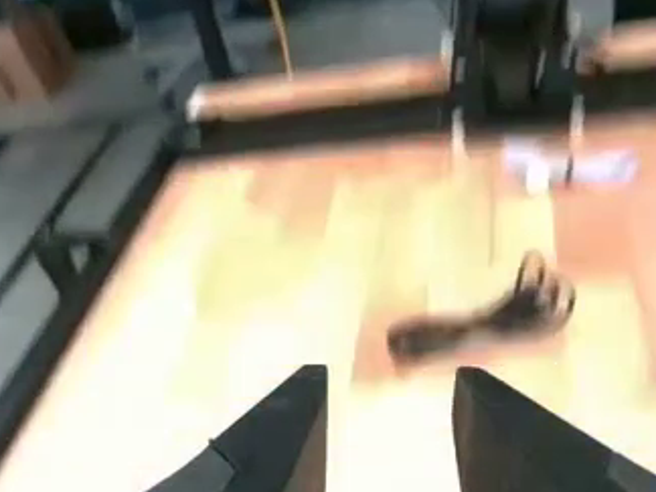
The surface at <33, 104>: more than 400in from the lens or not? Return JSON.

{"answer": false}

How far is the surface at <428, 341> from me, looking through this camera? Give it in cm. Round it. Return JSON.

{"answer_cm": 46}

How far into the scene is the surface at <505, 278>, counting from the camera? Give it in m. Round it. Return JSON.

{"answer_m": 0.50}

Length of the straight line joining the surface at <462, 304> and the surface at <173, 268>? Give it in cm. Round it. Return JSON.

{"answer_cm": 28}

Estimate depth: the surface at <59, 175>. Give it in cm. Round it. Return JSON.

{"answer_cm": 334}

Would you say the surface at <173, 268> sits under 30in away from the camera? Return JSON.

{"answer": true}

